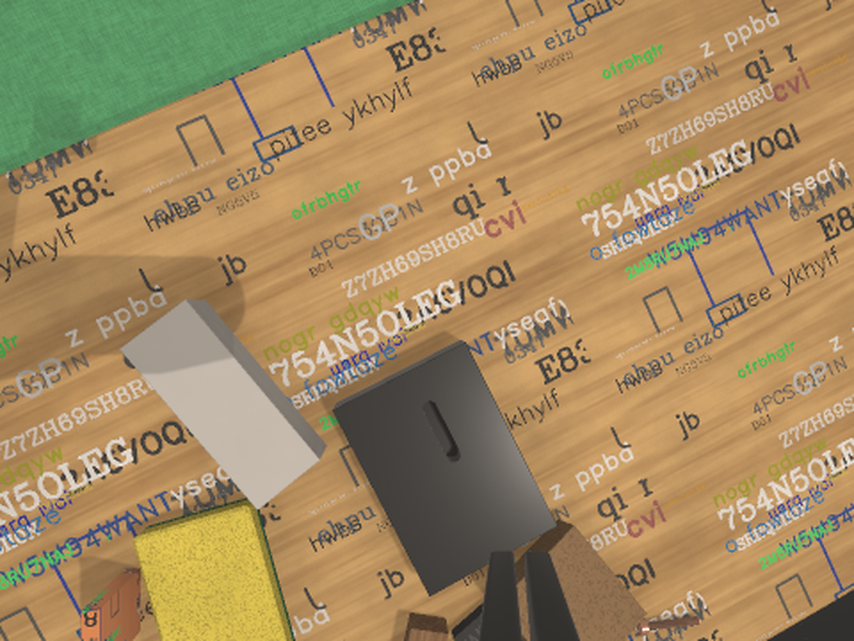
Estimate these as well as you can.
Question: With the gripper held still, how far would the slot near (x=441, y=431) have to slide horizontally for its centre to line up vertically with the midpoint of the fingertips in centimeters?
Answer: 2.7 cm.

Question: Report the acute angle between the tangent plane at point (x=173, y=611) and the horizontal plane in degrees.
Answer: 0°.

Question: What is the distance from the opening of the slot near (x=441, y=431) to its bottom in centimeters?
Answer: 1.6 cm.

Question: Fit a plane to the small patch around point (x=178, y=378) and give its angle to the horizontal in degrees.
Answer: 0°.

